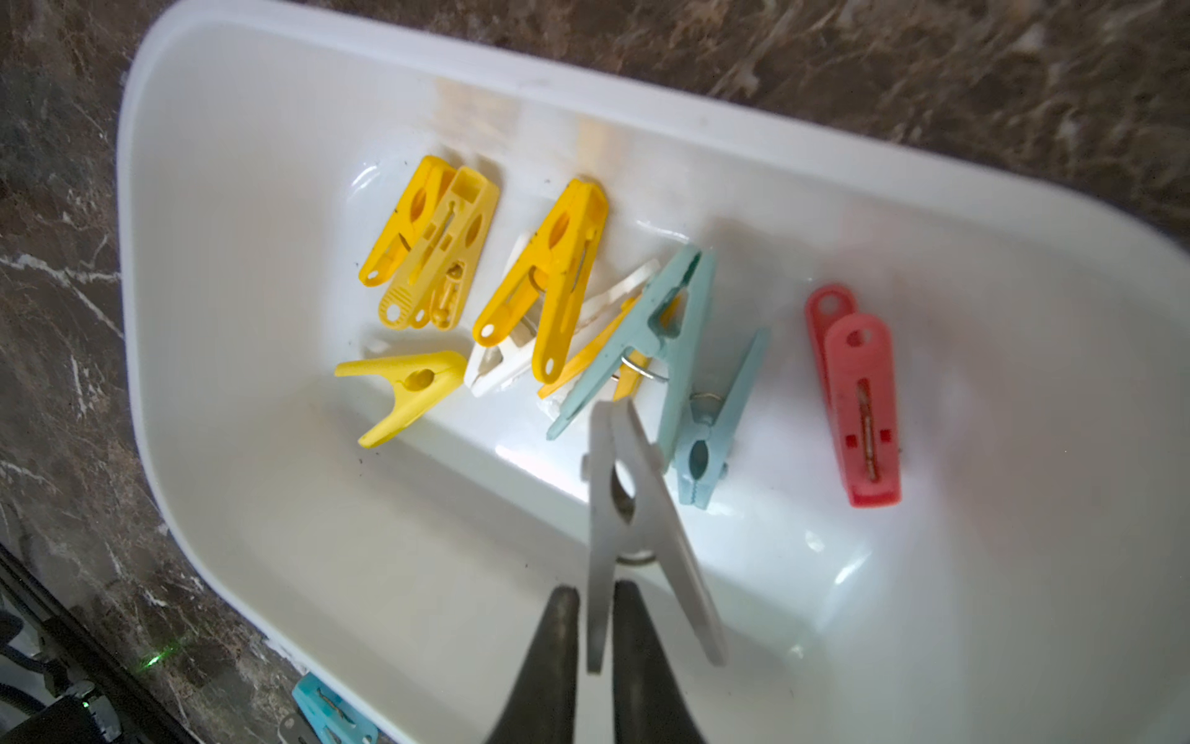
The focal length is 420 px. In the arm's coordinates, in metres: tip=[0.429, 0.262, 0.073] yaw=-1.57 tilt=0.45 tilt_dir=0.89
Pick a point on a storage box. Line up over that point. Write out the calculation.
Storage box: at (323, 547)
Going straight down, the gripper lands at: (595, 607)
Error right in the image ≈ -0.118 m
Error up in the image ≈ -0.025 m, after correcting for the viewing angle (in raw pixels, the point is above the landing spot)
Image right, in the arm's axes = (cos(yaw), sin(yaw)) = (cos(-1.57), sin(-1.57)) = (0.001, -1.000)
Image up, in the arm's axes = (-sin(yaw), cos(yaw)) = (1.000, 0.001)
Move = error right · image right + error up · image up = -0.118 · (0.001, -1.000) + (-0.025) · (1.000, 0.001) = (-0.025, 0.118) m
Goal = tip + move = (0.429, 0.262) + (-0.025, 0.118) = (0.404, 0.380) m
Length of the move = √((-0.025)² + 0.118²) = 0.121 m
Already lined up (within 0.02 m)? 0.121 ≥ 0.02, so no
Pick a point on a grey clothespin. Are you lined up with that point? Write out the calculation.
Grey clothespin: at (600, 529)
Going straight down, the gripper lands at: (595, 607)
Error right in the image ≈ 0.003 m
Error up in the image ≈ 0.022 m
Image right, in the arm's axes = (cos(yaw), sin(yaw)) = (cos(-1.57), sin(-1.57)) = (0.001, -1.000)
Image up, in the arm's axes = (-sin(yaw), cos(yaw)) = (1.000, 0.001)
Move = error right · image right + error up · image up = 0.003 · (0.001, -1.000) + 0.022 · (1.000, 0.001) = (0.022, -0.003) m
Goal = tip + move = (0.429, 0.262) + (0.022, -0.003) = (0.451, 0.259) m
Length of the move = √(0.022² + (-0.003)²) = 0.022 m
Lined up (within 0.02 m)? 0.022 ≥ 0.02, so no
